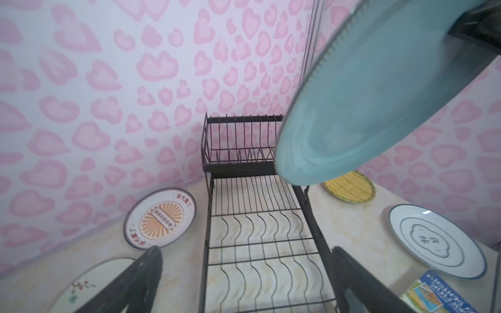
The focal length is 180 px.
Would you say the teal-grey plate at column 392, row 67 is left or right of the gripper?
right
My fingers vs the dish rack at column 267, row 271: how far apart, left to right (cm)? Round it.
right 6 cm
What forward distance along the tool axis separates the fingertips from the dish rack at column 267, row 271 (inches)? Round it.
8 in
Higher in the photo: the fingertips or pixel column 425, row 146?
pixel column 425, row 146
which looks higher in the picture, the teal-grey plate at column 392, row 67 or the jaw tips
the teal-grey plate at column 392, row 67
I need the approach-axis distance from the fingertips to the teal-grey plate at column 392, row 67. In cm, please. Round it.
8 cm
